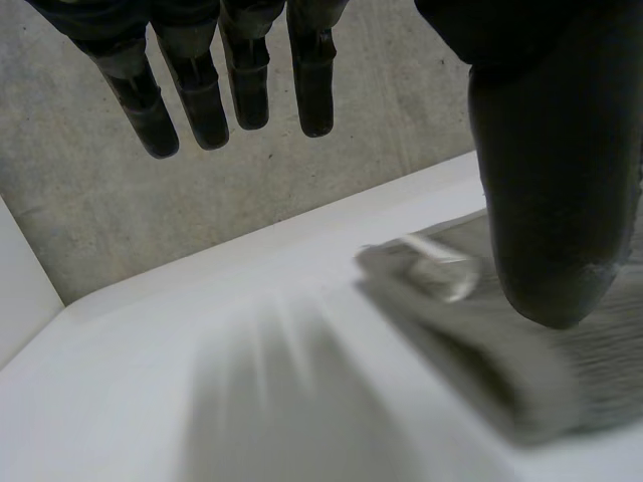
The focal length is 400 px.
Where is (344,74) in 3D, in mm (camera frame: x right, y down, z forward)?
(33, -257, 594)

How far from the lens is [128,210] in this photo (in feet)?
1.86

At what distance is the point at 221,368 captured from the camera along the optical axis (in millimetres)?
257

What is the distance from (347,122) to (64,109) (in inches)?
15.46

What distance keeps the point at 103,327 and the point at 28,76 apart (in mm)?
356

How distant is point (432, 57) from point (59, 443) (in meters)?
0.66

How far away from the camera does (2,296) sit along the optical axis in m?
0.44

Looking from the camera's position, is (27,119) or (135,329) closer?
(135,329)

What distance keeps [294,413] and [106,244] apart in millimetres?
485

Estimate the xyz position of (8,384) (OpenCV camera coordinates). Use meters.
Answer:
(-0.279, 0.125, 0.348)

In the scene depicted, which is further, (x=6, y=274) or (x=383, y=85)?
(x=383, y=85)

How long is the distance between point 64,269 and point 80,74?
271 mm

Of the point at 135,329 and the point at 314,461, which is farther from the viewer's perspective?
the point at 135,329

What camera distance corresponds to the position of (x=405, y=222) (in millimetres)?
422

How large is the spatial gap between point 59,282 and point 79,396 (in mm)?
358

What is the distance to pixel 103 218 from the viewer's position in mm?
562

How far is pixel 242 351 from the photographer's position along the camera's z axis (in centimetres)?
26.8

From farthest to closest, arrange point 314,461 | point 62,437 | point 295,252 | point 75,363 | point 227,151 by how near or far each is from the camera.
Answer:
1. point 227,151
2. point 295,252
3. point 75,363
4. point 62,437
5. point 314,461

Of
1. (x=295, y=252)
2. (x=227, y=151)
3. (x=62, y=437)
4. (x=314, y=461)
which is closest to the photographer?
(x=314, y=461)

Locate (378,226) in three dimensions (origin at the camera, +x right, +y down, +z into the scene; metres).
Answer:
(0.062, -0.020, 0.440)

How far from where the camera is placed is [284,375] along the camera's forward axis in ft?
0.76

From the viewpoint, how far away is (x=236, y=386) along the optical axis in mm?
235

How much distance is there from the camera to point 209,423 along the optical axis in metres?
0.21
